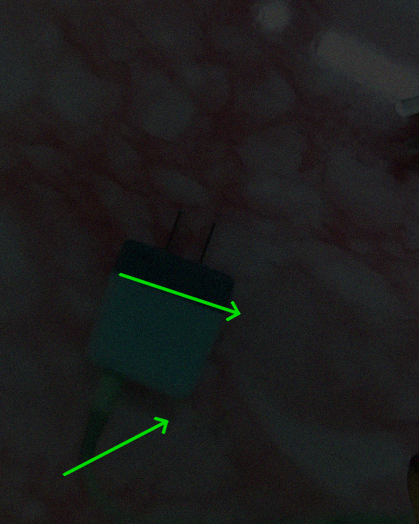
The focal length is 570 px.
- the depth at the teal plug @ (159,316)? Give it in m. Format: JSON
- {"estimate_m": 0.189}
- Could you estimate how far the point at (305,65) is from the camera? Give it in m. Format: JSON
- {"estimate_m": 0.217}
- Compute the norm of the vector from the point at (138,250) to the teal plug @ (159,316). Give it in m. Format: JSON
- {"estimate_m": 0.023}
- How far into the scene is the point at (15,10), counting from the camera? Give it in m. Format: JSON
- {"estimate_m": 0.233}
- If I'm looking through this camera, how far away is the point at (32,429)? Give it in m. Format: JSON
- {"estimate_m": 0.218}
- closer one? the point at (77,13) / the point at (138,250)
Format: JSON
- {"estimate": "point at (138,250)"}
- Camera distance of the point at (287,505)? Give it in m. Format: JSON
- {"estimate_m": 0.206}
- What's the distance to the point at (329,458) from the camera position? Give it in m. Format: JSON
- {"estimate_m": 0.206}
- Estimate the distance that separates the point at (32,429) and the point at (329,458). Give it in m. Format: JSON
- {"estimate_m": 0.118}
